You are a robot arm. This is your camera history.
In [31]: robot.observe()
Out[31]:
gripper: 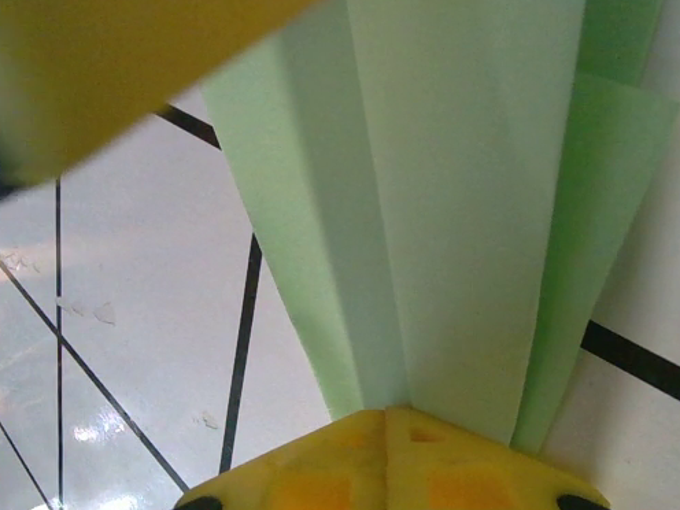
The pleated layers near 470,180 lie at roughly 0.068m from the camera.
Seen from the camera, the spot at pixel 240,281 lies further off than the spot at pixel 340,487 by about 0.050m.
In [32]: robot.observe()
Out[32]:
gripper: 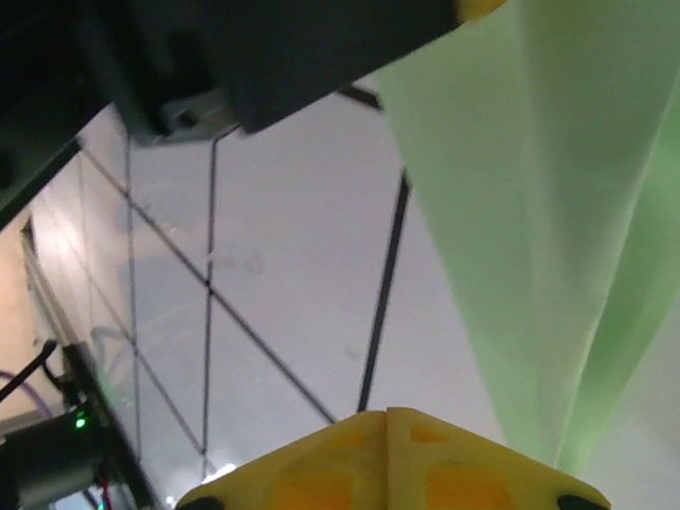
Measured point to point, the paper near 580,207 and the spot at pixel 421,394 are 0.065m apart.
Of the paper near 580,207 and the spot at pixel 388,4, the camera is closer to the spot at pixel 388,4.
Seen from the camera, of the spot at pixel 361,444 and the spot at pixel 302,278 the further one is the spot at pixel 302,278.
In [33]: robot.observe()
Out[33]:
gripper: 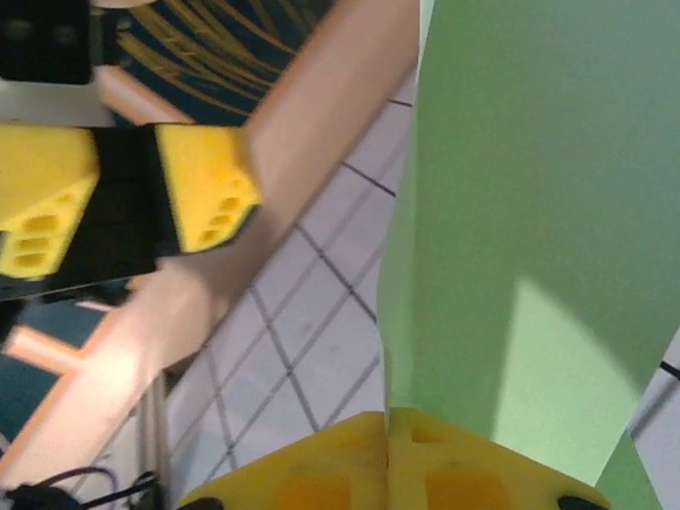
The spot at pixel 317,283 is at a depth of 0.586m.
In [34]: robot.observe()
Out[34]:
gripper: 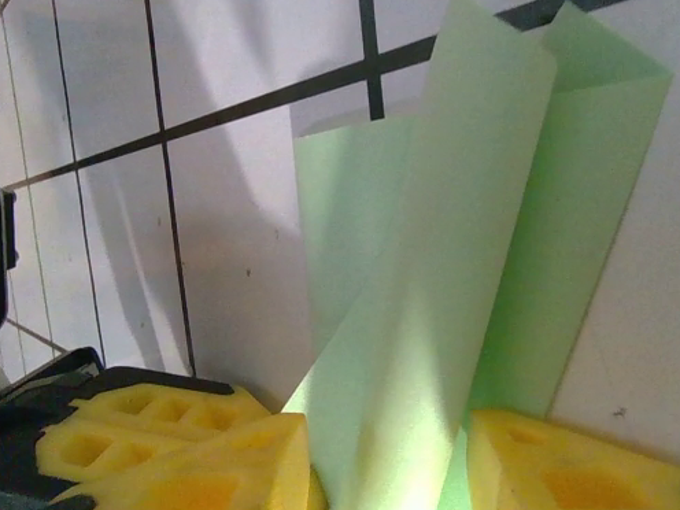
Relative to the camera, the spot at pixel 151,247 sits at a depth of 0.201m.
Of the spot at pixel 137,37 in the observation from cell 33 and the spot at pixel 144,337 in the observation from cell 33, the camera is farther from the spot at pixel 144,337 in the observation from cell 33.
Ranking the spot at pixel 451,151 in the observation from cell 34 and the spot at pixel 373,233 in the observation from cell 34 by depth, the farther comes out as the spot at pixel 373,233 in the observation from cell 34.
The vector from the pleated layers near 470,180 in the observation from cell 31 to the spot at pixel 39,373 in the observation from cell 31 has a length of 0.221m.
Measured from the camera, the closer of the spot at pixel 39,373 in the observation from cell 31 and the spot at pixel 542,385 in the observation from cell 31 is the spot at pixel 542,385 in the observation from cell 31.
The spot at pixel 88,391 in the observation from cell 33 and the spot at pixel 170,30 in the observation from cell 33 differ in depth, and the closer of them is the spot at pixel 170,30 in the observation from cell 33.
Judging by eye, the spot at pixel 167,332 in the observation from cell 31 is 0.146m from the camera.
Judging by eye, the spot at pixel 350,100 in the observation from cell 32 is 0.137m from the camera.
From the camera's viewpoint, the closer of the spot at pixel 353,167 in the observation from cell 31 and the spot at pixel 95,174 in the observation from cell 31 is the spot at pixel 353,167 in the observation from cell 31.
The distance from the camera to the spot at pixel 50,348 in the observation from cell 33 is 0.752m.
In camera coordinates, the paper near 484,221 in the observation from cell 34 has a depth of 0.079m.
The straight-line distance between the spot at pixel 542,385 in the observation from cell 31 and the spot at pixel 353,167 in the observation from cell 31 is 0.042m.
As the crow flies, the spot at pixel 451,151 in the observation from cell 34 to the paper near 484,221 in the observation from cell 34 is 0.011m.
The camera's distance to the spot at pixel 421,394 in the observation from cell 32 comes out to 0.136m.
